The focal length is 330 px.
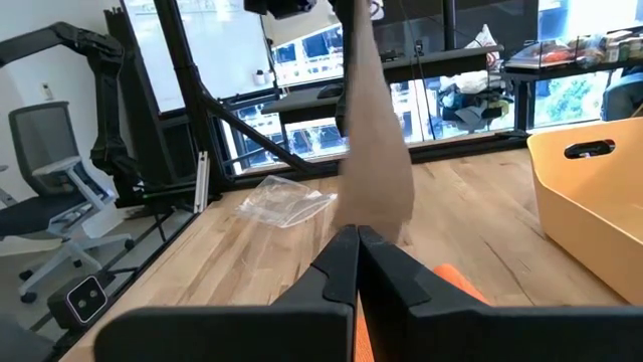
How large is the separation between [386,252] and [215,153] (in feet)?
2.420

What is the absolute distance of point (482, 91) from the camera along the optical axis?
9.173 ft

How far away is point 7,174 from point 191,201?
2173mm

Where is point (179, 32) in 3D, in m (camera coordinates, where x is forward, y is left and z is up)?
(0.682, 0.314, 0.317)

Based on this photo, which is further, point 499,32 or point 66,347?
point 499,32

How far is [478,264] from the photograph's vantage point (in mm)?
373

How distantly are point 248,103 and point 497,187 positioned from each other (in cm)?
284.0

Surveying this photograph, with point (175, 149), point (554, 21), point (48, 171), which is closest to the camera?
point (48, 171)

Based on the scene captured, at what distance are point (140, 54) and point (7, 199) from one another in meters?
1.301

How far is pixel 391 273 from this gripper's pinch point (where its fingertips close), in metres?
0.038

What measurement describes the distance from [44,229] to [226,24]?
2065mm

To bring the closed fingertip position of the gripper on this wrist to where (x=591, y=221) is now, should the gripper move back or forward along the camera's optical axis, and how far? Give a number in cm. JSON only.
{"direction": "forward", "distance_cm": 18.8}

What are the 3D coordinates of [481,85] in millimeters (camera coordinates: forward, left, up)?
(2786, -1329, 832)

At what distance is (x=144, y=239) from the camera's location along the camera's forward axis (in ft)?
7.959

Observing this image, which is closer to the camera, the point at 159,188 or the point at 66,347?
the point at 66,347

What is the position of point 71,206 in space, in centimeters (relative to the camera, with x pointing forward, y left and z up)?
(196.4, 156.5, -14.7)

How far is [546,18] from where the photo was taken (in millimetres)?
2980

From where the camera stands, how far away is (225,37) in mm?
2850

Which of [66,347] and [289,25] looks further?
[289,25]

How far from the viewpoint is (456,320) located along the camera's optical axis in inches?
1.61

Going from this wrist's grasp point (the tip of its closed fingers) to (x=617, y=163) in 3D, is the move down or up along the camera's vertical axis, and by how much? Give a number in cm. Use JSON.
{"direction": "up", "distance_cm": 4.3}

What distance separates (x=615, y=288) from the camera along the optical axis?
0.294m

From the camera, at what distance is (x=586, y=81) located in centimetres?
276.2

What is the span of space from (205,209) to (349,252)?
0.679 metres

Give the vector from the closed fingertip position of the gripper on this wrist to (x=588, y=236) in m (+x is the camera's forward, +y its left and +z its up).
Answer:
(0.201, -0.241, -0.034)

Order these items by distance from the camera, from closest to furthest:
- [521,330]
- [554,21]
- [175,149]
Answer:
[521,330] < [175,149] < [554,21]

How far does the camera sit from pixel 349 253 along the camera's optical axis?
0.082 meters
